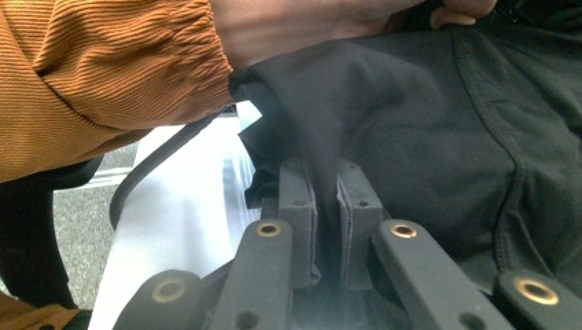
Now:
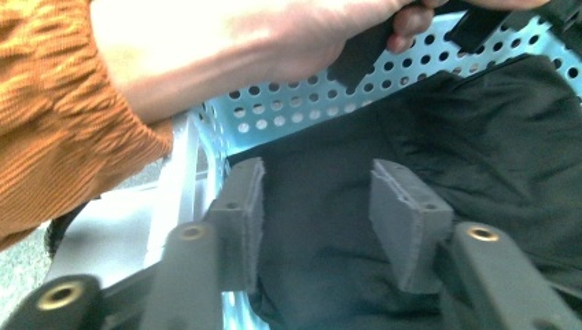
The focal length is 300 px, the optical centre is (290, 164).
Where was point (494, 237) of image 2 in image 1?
on the gripper
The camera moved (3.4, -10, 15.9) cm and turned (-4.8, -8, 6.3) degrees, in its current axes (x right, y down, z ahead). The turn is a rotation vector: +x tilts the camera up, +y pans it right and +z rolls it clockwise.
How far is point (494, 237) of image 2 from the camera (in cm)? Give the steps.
Same point in image 1: it moves with the camera, so can't triangulate
Estimated depth ≈ 6.6 cm
